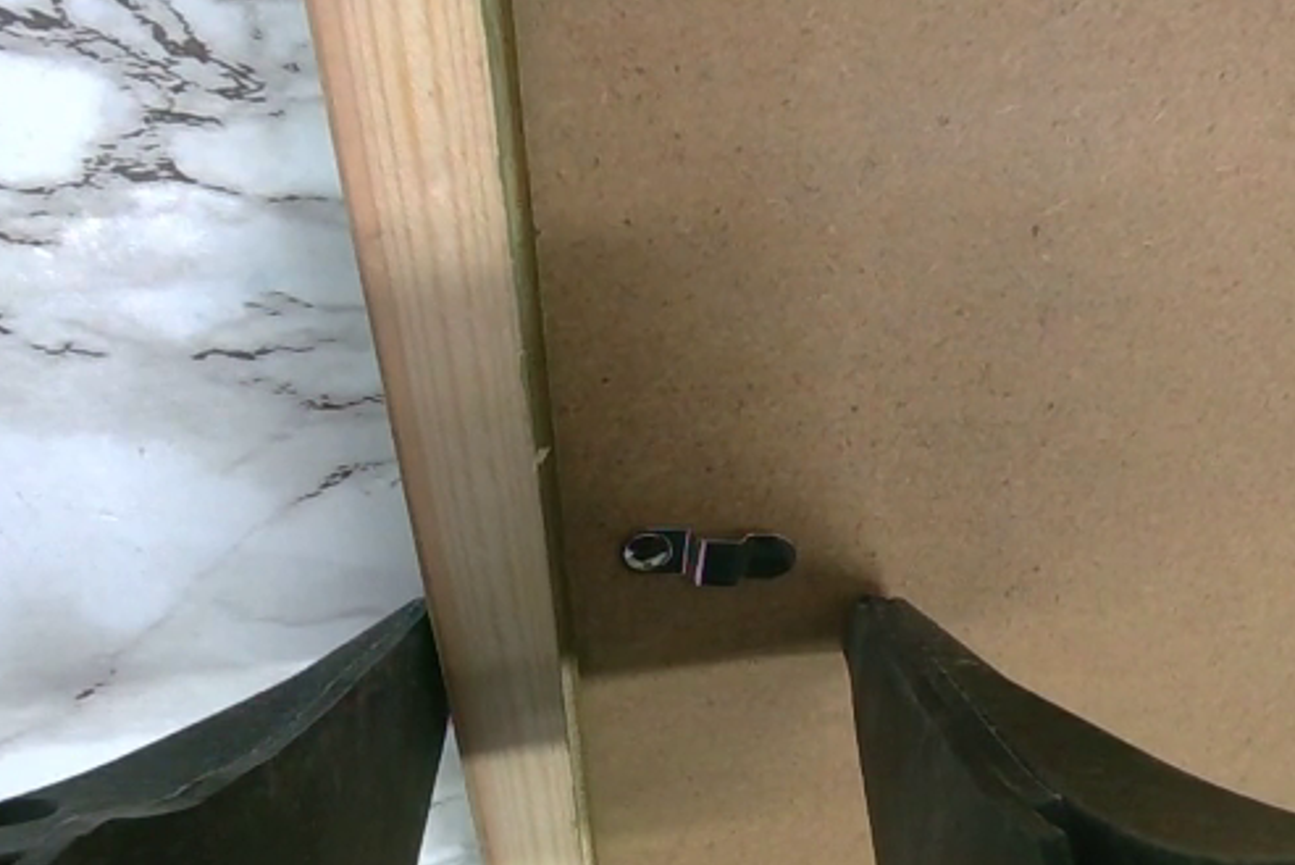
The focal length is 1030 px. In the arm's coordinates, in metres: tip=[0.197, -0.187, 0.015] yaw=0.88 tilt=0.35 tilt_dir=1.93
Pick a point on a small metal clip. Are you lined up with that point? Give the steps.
Small metal clip: pixel (715, 561)
Spot straight below the gripper: (656, 613)
Error right in the picture ≈ 0.008 m
Error up in the picture ≈ 0.009 m
Picture right, in the arm's axes = (cos(yaw), sin(yaw)) = (cos(0.88), sin(0.88)) = (0.637, 0.771)
Picture up, in the arm's axes = (-sin(yaw), cos(yaw)) = (-0.771, 0.637)
Move = error right × picture right + error up × picture up = 0.008 × (0.637, 0.771) + 0.009 × (-0.771, 0.637) = (-0.002, 0.012) m
Target = tip + move = (0.197, -0.187) + (-0.002, 0.012) = (0.195, -0.175) m
Length of the move = √((-0.002)² + 0.012²) = 0.012 m
Lined up (within 0.02 m)? 0.012 < 0.02, so yes
